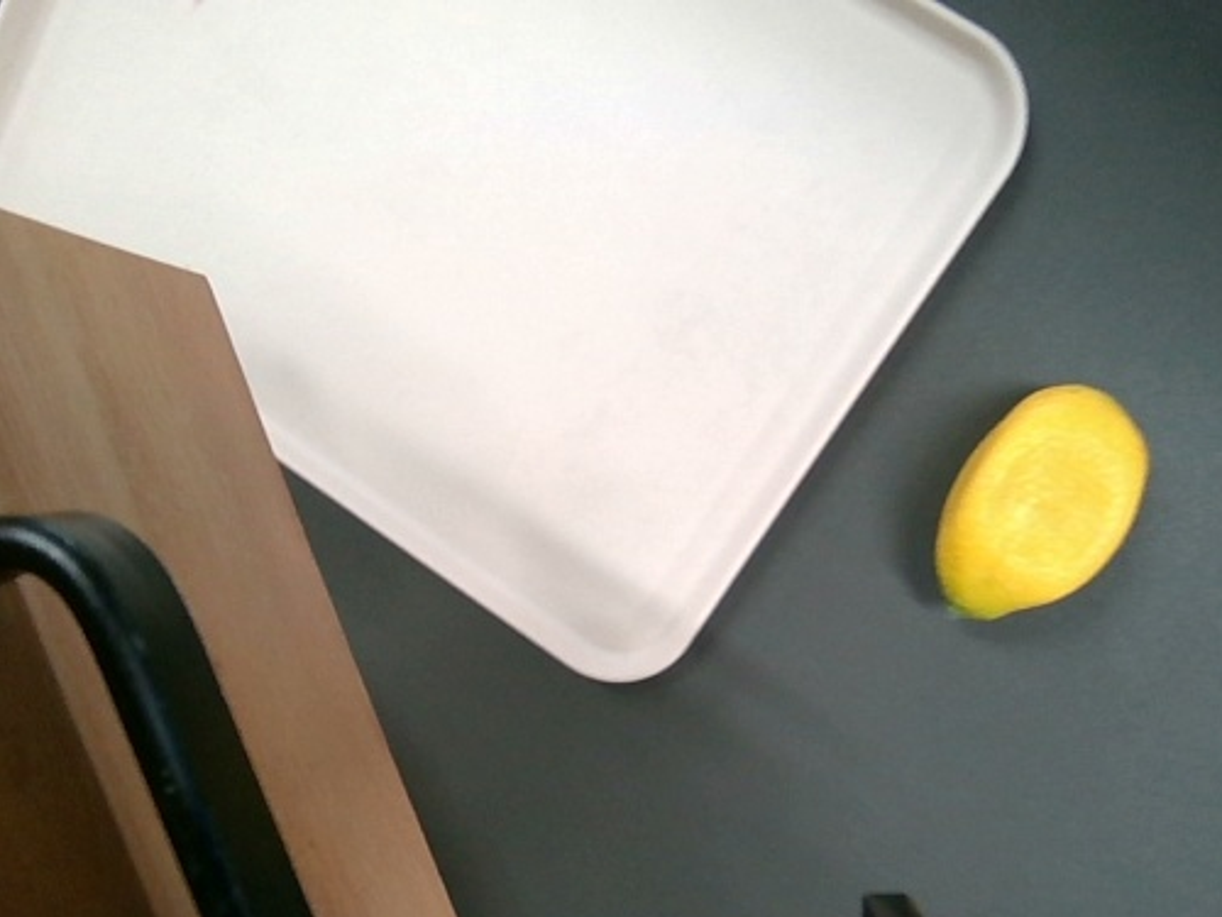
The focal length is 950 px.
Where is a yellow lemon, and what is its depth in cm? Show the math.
Location: (1049, 490)
Endpoints: (947, 598), (1129, 416)
Size in pixels = √((1129 - 947)² + (598 - 416)²) = 257 px
Physical size ≈ 8.3 cm
Depth = focal length × physical size / size in pixels = 950 × 8.3 / 257 = 30.7 cm
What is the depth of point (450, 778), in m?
0.41
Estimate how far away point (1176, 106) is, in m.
0.32
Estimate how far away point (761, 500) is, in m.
0.36
